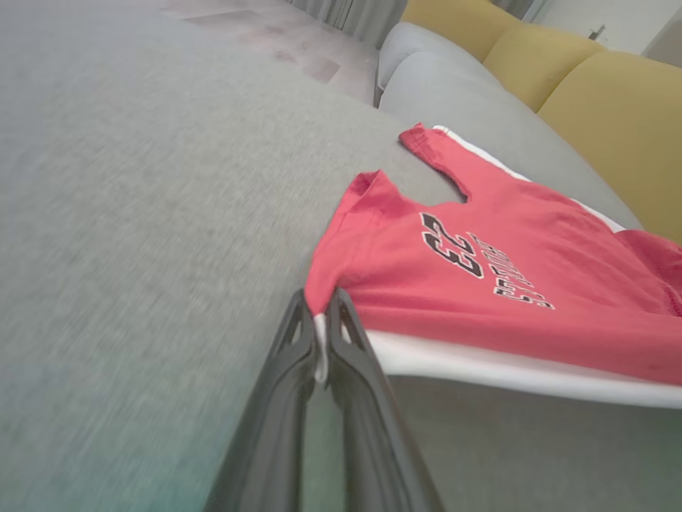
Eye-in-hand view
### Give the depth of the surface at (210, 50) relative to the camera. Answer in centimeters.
31.3 centimeters

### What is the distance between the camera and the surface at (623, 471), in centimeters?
15.7 centimeters

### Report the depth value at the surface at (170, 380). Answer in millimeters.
108 millimeters

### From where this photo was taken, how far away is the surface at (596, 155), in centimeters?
107.9 centimeters

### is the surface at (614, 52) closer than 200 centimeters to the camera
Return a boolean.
True

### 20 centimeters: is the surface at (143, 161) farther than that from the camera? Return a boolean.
False

